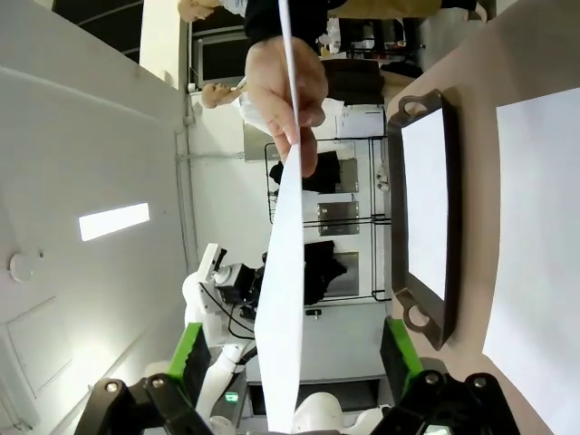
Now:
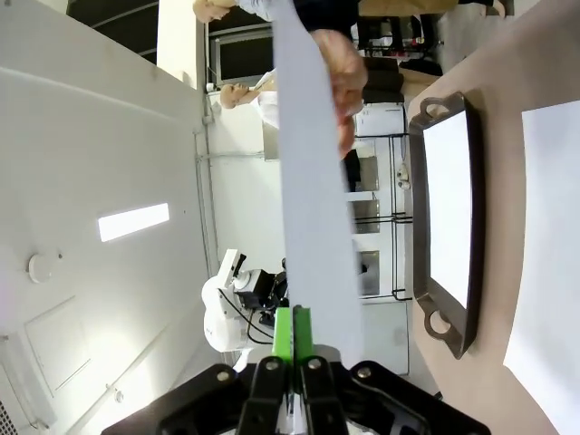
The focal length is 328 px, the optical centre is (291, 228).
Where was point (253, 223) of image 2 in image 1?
[233, 224]
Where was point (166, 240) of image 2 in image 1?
[146, 240]
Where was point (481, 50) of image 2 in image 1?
[459, 50]
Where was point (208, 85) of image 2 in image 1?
[190, 85]
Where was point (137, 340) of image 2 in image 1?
[118, 340]
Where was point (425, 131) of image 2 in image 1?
[403, 130]
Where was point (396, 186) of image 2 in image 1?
[375, 188]
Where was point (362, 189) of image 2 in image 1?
[342, 191]
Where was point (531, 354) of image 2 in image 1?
[508, 343]
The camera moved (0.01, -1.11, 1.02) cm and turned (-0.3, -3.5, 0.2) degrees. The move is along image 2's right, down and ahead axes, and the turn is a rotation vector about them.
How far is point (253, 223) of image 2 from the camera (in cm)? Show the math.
In image 1: (233, 224)
Lens distortion: small
Corrected for the turn = (233, 224) rotated by (0.3, 3.5, -0.2) degrees = (253, 222)
Disparity in y = 222 - 223 = -1 px, too small to triangulate
Depth by eye: about 482.5 cm
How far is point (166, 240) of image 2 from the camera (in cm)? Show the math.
In image 1: (146, 240)
Lens distortion: too large to triangulate
Depth by eye: about 336.9 cm
